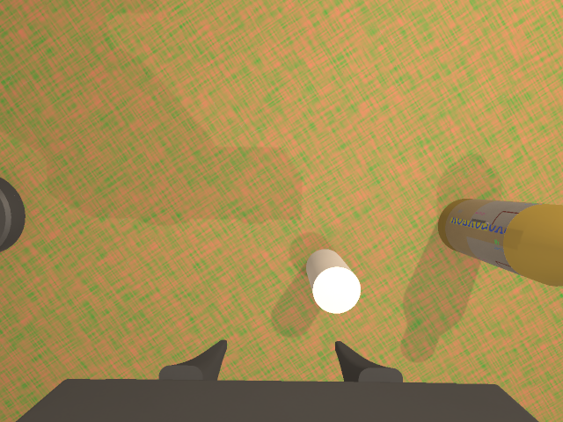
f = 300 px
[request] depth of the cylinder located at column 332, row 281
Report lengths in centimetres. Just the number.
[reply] 26
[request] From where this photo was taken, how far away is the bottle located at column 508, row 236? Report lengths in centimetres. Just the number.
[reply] 22
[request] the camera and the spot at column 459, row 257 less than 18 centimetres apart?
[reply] No.
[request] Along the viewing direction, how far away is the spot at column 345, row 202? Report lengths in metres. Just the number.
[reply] 0.32
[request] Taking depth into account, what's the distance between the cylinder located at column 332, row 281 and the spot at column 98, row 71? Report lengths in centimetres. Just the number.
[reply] 32
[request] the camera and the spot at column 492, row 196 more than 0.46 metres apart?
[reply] No.
